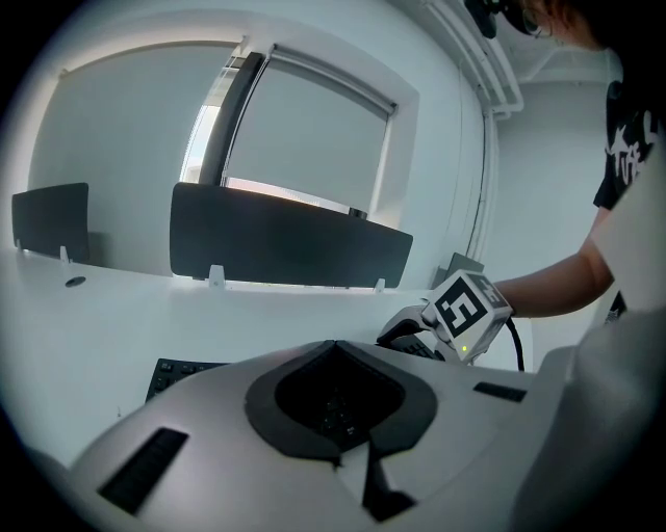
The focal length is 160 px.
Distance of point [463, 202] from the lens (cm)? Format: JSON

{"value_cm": 92.2}

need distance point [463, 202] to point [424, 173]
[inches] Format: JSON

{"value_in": 23.3}

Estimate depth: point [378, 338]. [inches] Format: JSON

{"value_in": 10.8}

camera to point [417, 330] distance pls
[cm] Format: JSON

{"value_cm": 24.0}

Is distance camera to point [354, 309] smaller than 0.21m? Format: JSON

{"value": false}

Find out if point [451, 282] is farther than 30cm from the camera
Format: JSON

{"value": false}

